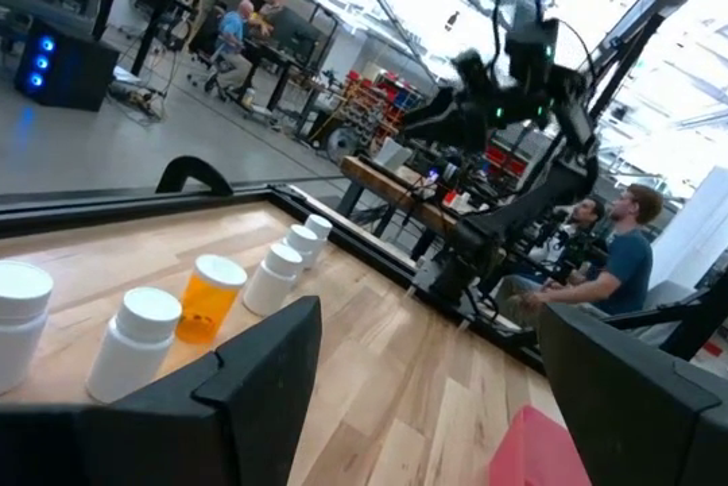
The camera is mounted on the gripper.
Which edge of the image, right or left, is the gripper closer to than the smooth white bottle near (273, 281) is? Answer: right
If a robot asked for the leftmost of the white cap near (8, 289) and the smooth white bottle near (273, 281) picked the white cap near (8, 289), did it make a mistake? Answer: no
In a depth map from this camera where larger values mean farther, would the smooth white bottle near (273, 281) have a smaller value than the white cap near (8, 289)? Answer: no
